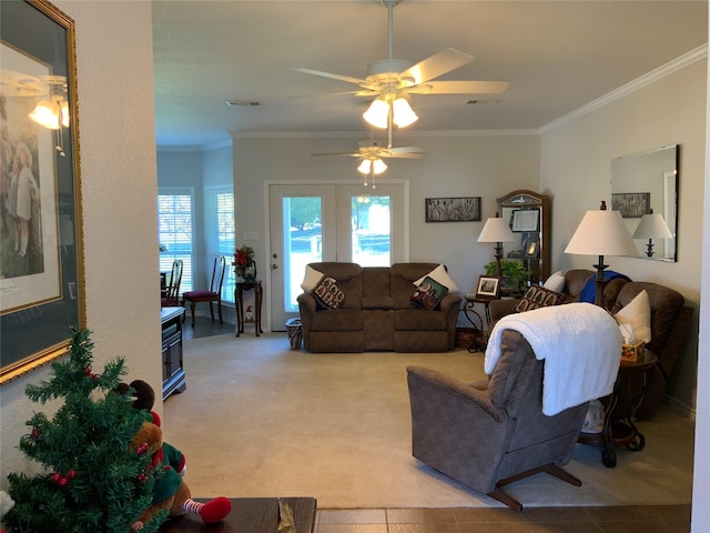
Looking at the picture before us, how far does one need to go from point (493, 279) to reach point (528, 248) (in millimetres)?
861

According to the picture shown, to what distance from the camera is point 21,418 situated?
1096 millimetres

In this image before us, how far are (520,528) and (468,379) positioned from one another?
2469 millimetres

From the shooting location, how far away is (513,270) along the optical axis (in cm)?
632

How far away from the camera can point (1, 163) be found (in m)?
1.02

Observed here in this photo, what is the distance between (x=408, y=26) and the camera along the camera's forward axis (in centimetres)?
325

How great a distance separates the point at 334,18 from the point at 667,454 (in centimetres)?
338

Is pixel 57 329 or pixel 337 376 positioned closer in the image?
pixel 57 329

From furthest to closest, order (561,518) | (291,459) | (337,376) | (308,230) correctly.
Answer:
(308,230)
(337,376)
(291,459)
(561,518)

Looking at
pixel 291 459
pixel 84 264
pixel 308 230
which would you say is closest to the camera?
pixel 84 264

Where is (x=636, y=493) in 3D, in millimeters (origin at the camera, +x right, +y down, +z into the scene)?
(1531, 1235, 2895)

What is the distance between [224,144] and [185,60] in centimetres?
407

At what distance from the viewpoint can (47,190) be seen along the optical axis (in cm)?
119

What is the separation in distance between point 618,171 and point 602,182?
1.17 feet

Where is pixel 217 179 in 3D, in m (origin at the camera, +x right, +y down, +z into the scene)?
(-2.10, -1.33, 8.14)

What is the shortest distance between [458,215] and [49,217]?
6.28 m

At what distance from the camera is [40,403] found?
45.4 inches

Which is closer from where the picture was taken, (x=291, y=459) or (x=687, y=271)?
(x=291, y=459)

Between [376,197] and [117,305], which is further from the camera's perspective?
[376,197]

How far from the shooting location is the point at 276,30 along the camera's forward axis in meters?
3.31

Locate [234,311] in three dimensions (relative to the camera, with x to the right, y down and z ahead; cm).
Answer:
(-183, 68, 808)

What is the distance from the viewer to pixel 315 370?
5371 millimetres

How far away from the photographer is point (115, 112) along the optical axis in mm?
1567
